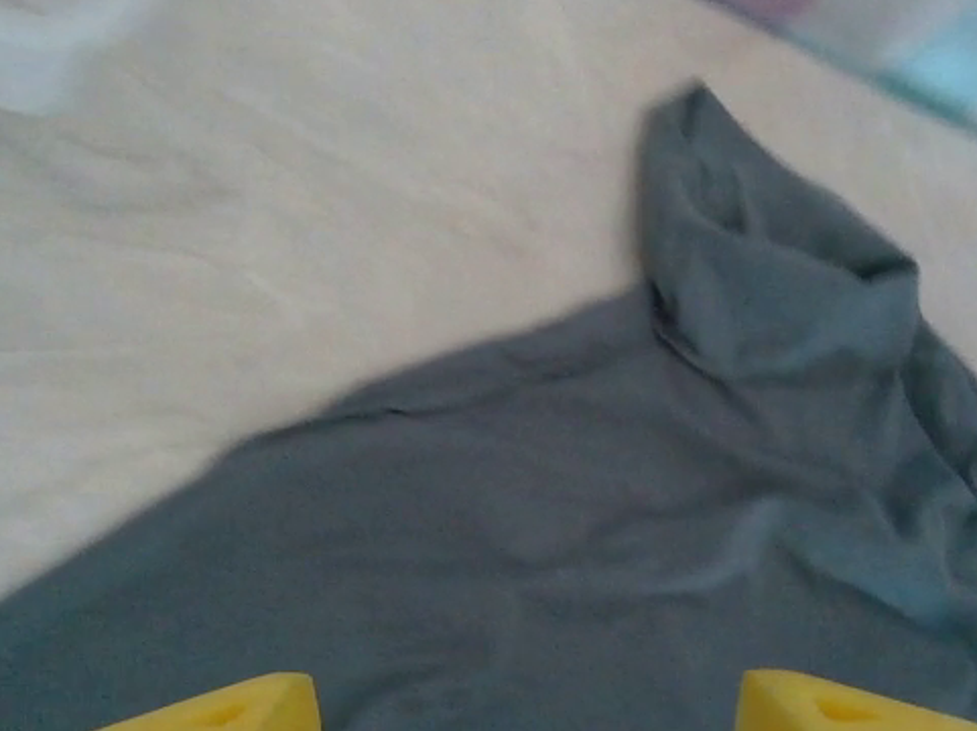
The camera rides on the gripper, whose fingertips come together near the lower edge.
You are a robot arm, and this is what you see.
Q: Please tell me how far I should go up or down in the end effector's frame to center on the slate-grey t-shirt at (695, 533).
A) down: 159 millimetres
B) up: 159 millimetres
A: A)
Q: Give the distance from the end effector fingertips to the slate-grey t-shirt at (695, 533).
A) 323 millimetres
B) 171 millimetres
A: A)
